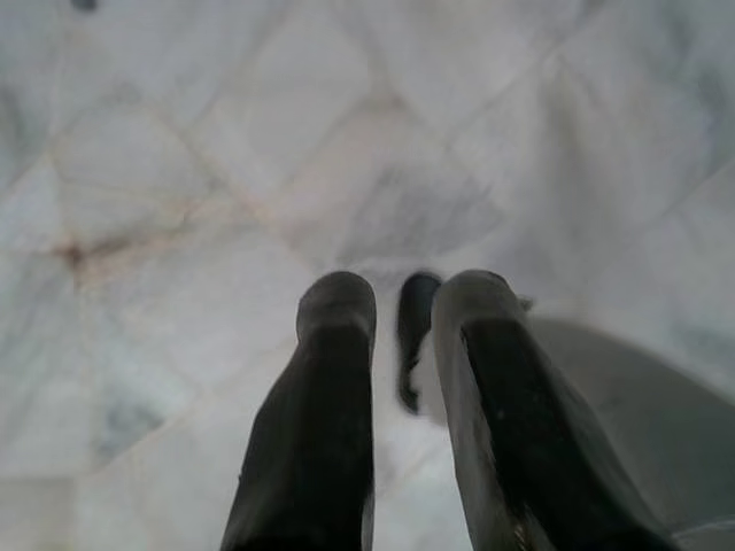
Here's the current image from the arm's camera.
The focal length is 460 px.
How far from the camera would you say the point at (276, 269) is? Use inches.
23.9 inches from the camera.
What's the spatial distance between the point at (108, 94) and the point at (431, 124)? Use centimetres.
Best guess: 42.3 centimetres.
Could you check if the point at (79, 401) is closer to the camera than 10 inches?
No
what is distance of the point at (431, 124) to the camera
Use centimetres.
Close to 60.4 centimetres.
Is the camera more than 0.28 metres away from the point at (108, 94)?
Yes
